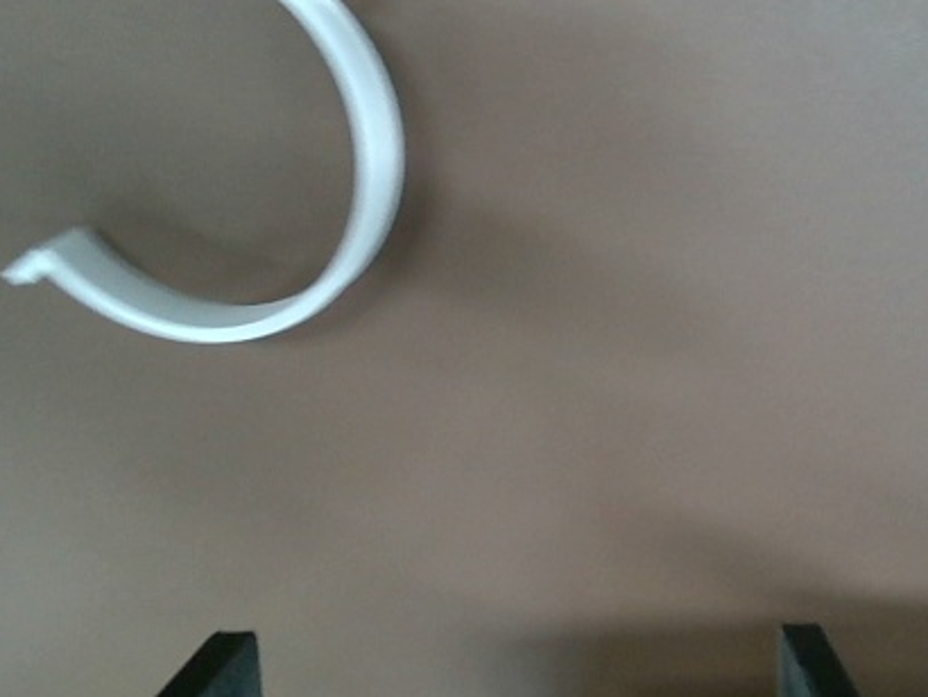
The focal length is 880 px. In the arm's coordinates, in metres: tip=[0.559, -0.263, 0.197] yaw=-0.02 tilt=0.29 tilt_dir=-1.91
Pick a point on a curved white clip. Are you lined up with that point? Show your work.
Curved white clip: at (78, 261)
Where the gripper would land: (600, 286)
Error right in the picture ≈ -0.215 m
Error up in the picture ≈ 0.014 m
Picture right, in the arm's axes = (cos(yaw), sin(yaw)) = (cos(-0.02), sin(-0.02)) = (1.000, -0.020)
Picture up, in the arm's axes = (-sin(yaw), cos(yaw)) = (0.020, 1.000)
Move = error right × picture right + error up × picture up = -0.215 × (1.000, -0.020) + 0.014 × (0.020, 1.000) = (-0.215, 0.018) m
Goal = tip + move = (0.559, -0.263) + (-0.215, 0.018) = (0.344, -0.245) m
Distance to move = √((-0.215)² + 0.018²) = 0.216 m
Lined up (within 0.02 m)? 0.216 ≥ 0.02, so no
